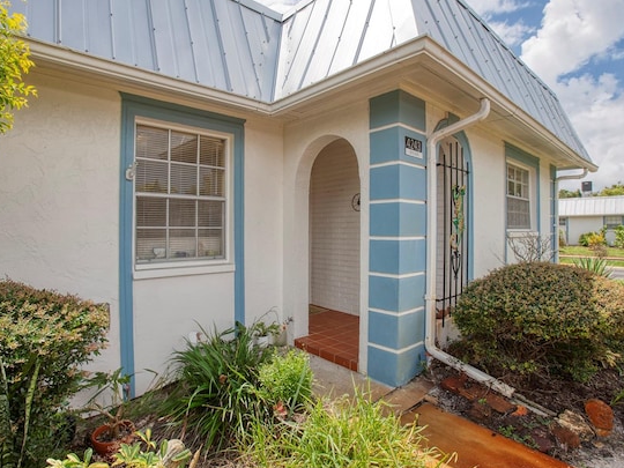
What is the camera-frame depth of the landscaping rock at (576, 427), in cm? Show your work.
Edges: (559, 413), (593, 436)
True span across the view ≈ 36.3 cm
Span in the image = √((593 − 559)² + (436 − 413)²) = 41 px
Focal length ≈ 340 px
Distance from the camera = focal length × true span / span in the image = 340 × 36.3 / 41 = 301.0 cm
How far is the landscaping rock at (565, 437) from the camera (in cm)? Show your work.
Edges: (550, 424), (578, 447)
True span across the view ≈ 30.5 cm
Span in the image = √((578 − 550)² + (447 − 424)²) = 36 px
Distance from the camera = focal length × true span / span in the image = 340 × 30.5 / 36 = 288.1 cm
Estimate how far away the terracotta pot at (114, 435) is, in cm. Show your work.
Edges: (93, 450), (131, 421)
True span across the view ≈ 35.7 cm
Span in the image = √((131 − 93)² + (450 − 421)²) = 48 px
Distance from the camera = focal length × true span / span in the image = 340 × 35.7 / 48 = 252.9 cm
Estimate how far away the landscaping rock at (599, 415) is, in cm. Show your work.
Edges: (588, 399), (608, 435)
True span across the view ≈ 37.3 cm
Span in the image = √((608 − 588)² + (435 − 399)²) = 41 px
Distance from the camera = focal length × true span / span in the image = 340 × 37.3 / 41 = 309.3 cm
